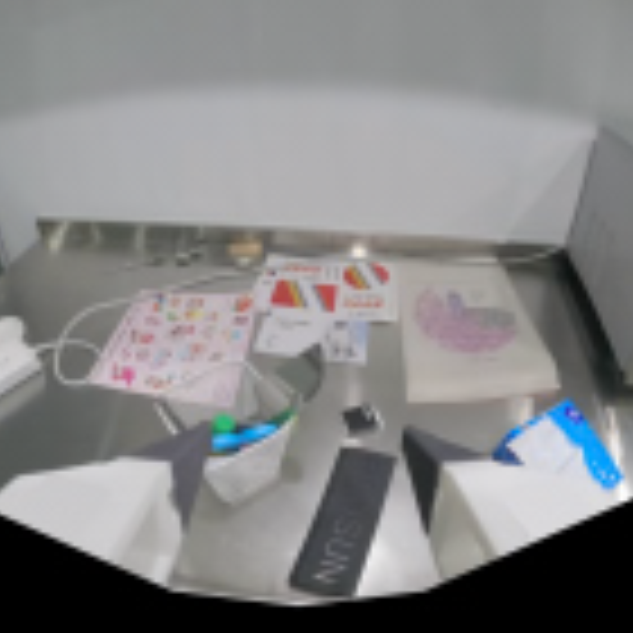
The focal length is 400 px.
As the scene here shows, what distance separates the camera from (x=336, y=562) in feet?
0.950

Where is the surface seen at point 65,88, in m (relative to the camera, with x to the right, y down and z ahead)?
(-0.482, -0.415, 0.544)

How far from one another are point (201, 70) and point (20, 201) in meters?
0.580

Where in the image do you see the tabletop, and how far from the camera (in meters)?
[88, 296], 0.606 meters

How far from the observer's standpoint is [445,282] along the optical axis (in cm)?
64.6

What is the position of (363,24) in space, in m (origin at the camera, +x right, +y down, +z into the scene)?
(0.077, -0.426, 0.466)

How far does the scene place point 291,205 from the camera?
2.244ft

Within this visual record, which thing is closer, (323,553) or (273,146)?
(323,553)

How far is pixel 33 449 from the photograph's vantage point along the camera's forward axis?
37.3 centimetres

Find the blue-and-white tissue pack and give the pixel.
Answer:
(562, 445)

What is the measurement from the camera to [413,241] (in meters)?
0.694

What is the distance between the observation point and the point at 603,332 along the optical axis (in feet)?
1.777

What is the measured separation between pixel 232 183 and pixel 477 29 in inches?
19.56

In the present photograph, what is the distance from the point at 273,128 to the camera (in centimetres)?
59.2

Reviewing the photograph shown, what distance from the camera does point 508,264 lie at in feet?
2.276

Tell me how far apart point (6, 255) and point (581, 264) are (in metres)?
1.353

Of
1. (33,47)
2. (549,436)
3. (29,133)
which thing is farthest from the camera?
(29,133)

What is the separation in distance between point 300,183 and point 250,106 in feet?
0.521

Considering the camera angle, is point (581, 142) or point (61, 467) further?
point (581, 142)
